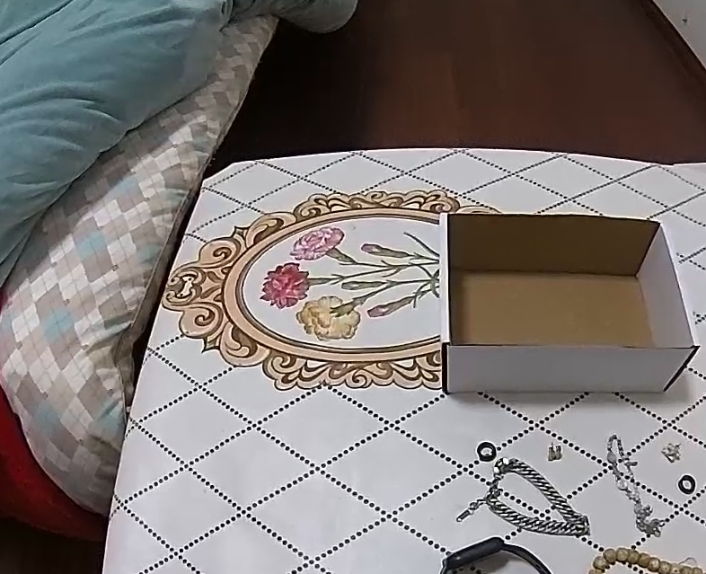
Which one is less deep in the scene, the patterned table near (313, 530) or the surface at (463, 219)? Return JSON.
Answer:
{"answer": "patterned table near (313, 530)"}
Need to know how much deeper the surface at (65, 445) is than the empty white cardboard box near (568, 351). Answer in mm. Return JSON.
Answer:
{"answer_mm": 115}
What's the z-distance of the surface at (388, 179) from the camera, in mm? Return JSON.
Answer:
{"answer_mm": 550}
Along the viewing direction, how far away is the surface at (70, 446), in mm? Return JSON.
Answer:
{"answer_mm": 454}
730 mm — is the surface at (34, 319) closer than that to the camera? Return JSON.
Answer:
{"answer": true}
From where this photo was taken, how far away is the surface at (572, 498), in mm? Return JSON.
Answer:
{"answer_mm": 338}
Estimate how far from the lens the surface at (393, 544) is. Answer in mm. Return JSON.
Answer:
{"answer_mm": 339}
